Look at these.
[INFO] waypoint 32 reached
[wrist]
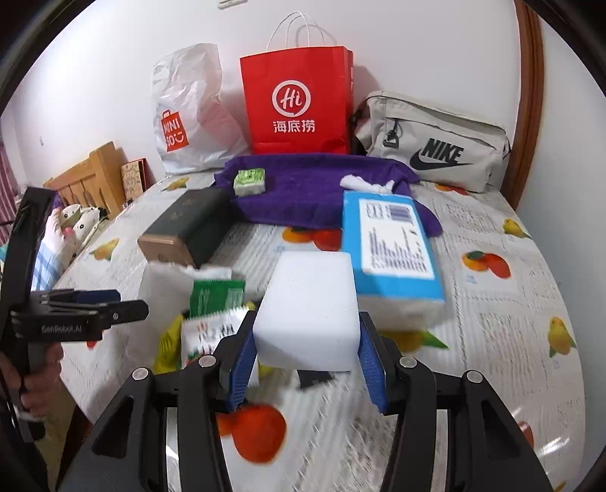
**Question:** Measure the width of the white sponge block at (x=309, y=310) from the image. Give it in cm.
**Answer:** Roughly 4.8 centimetres.

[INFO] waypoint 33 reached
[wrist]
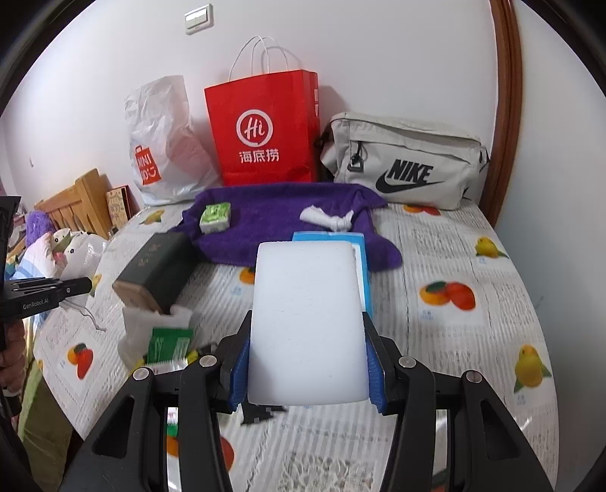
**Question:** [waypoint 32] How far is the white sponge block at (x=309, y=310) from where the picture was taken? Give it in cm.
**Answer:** It's 11.0 centimetres away.

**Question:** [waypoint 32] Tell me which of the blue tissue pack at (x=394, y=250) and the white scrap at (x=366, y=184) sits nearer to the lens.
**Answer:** That would be the blue tissue pack.

